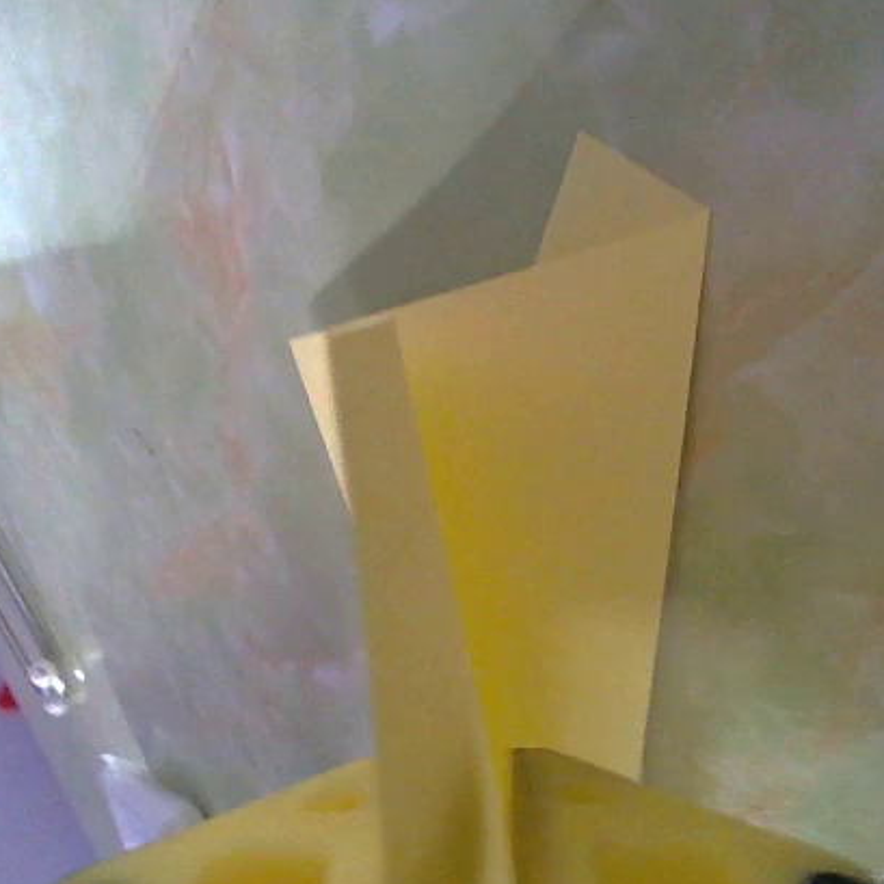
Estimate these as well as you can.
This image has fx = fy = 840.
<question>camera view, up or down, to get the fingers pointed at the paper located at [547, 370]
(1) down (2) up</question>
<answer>(2)</answer>
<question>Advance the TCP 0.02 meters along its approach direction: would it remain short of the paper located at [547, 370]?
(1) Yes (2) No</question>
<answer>(1)</answer>
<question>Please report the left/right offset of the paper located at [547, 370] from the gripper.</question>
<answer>0.012 meters to the right</answer>
